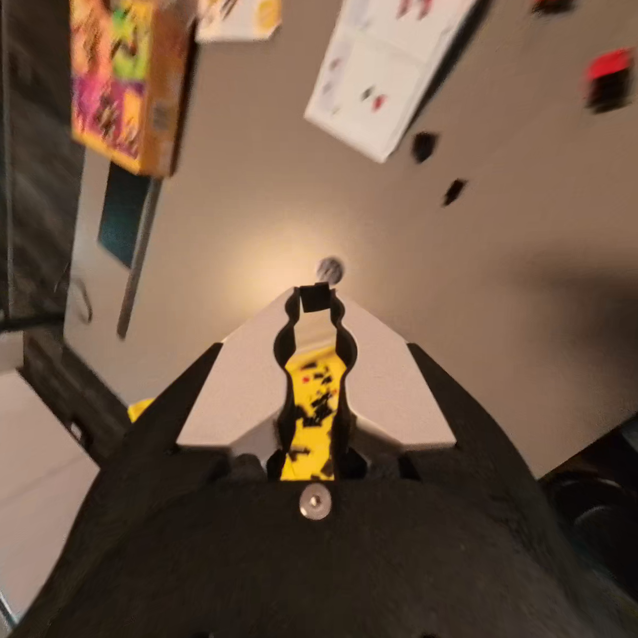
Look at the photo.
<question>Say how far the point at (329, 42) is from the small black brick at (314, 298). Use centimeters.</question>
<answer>Approx. 27.6 centimeters.</answer>
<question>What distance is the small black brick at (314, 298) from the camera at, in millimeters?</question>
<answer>Approx. 151 millimeters.</answer>
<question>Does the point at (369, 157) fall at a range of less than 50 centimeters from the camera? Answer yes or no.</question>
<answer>Yes.</answer>
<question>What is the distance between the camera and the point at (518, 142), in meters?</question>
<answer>Approx. 0.218 meters.</answer>
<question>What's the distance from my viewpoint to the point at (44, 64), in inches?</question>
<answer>Approx. 58.4 inches.</answer>
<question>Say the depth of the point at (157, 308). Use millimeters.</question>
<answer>Approx. 445 millimeters.</answer>
